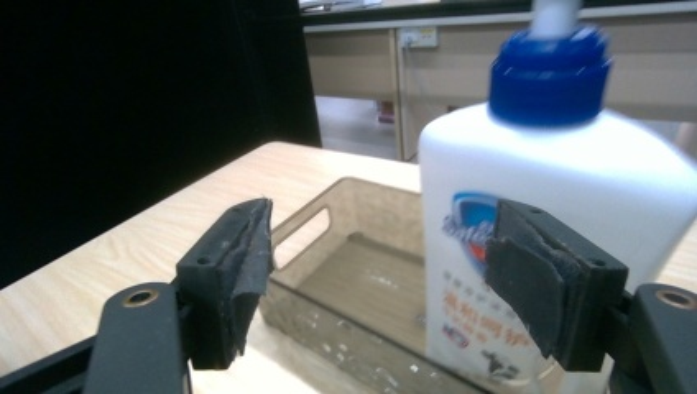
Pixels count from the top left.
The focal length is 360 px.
Check: point (107,53) nearer than 200 cm to camera? (Y/N)
Answer:
Y.
Is point (510,163) nearer the camera than point (224,68), or is it the reverse?
Answer:
Point (510,163).
Of point (227,332) and point (125,191), is the latter farther from the camera? (Y/N)
Answer:
Y.
